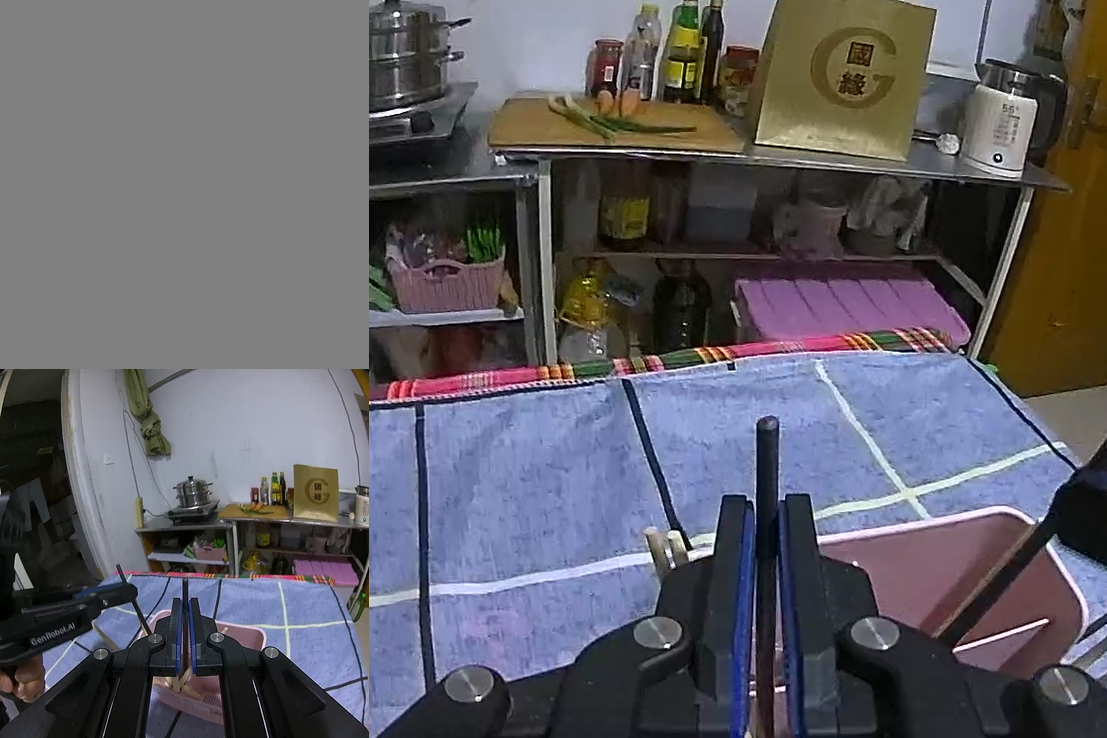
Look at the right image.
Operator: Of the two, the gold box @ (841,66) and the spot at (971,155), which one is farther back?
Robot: spot at (971,155)
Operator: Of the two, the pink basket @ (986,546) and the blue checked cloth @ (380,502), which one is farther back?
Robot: blue checked cloth
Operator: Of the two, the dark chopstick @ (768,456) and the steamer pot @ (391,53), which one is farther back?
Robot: steamer pot
